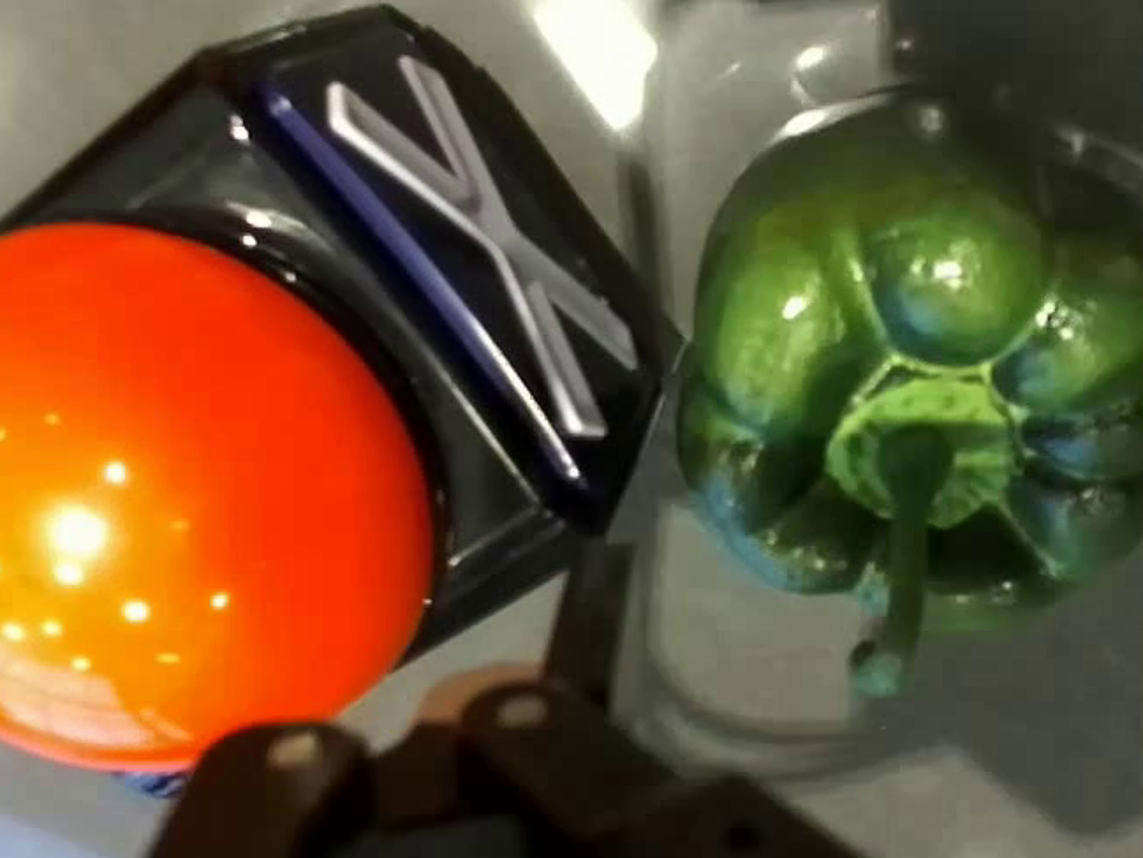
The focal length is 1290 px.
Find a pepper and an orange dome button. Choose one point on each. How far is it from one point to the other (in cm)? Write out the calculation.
Pepper: pixel (944, 376), depth ≈ 19.6 cm
Orange dome button: pixel (138, 502), depth ≈ 18.1 cm
Offset in the image plane ≈ 11.7 cm
Depth offset = 19.6 - 18.1 = 1.5 cm
Distance = √(offset in the image plane² + depth offset²) = √(11.7² + 1.5²) = 11.8 cm
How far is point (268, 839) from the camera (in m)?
0.10
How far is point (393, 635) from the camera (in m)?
0.21
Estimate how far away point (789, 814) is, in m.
0.10
